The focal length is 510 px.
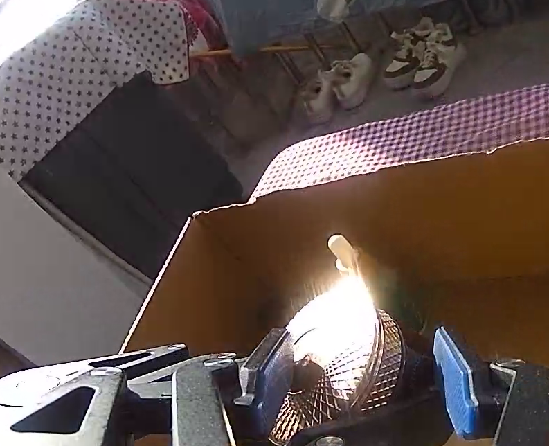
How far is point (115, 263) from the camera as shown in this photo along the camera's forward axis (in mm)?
1209

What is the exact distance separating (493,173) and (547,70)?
1.092 m

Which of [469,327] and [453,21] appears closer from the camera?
[469,327]

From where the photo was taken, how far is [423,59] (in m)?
1.378

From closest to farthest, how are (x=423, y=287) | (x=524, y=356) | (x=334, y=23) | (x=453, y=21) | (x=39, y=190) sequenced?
1. (x=524, y=356)
2. (x=423, y=287)
3. (x=39, y=190)
4. (x=453, y=21)
5. (x=334, y=23)

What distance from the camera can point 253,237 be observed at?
0.378 meters

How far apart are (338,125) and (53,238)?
881 millimetres

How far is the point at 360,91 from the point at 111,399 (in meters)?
1.537

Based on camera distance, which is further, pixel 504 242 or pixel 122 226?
pixel 122 226

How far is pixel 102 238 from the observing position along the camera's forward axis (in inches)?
47.48

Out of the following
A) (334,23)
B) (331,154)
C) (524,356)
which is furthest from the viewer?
(334,23)

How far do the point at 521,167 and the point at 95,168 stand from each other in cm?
109.8

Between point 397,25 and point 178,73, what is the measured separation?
0.706 meters

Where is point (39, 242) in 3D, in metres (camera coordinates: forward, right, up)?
(1.011, -0.498, -0.040)

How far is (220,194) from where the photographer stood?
1476 millimetres

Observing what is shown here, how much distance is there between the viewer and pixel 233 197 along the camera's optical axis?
1.515 m

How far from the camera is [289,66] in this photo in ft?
6.014

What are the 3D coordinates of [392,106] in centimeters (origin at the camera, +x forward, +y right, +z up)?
(142.0, 32.8, 33.0)

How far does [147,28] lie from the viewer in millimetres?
1261

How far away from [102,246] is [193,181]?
326 millimetres

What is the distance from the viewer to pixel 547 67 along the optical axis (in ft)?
3.687

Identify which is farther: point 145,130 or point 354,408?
point 145,130

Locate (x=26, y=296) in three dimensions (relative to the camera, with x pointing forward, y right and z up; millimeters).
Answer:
(974, -515, -147)
